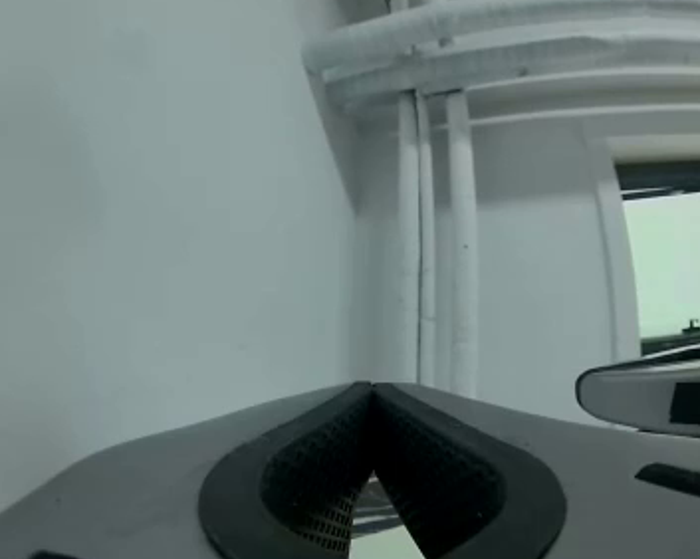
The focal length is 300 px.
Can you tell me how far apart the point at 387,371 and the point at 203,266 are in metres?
0.789

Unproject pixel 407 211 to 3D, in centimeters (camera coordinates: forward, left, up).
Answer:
(97.6, -19.4, 22.9)

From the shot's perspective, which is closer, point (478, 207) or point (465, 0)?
point (465, 0)

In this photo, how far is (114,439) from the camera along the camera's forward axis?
0.403m

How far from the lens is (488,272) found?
1038 mm

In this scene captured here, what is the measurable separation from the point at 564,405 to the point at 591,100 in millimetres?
1227

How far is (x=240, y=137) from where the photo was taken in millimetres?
654

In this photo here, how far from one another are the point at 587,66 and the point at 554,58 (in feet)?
0.471

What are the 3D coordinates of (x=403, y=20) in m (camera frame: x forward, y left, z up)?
(0.712, -0.162, 0.795)

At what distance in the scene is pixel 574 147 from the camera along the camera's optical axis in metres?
0.939

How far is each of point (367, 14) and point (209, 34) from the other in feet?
3.996

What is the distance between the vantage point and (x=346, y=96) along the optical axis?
103.9 centimetres

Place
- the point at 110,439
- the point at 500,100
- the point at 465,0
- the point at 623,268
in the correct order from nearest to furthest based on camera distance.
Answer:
1. the point at 110,439
2. the point at 465,0
3. the point at 623,268
4. the point at 500,100

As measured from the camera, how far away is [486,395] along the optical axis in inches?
38.91

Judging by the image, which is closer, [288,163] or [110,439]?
[110,439]

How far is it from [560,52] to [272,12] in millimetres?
958

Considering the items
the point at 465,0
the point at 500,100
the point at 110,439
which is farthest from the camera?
the point at 500,100

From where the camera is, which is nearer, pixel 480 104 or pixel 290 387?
pixel 290 387

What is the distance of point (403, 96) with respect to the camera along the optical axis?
1028 mm

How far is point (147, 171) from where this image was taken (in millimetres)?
450

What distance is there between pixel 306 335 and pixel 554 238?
0.935 m

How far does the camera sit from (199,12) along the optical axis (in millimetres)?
471

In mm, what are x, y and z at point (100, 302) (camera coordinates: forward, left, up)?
(394, 386, -46)
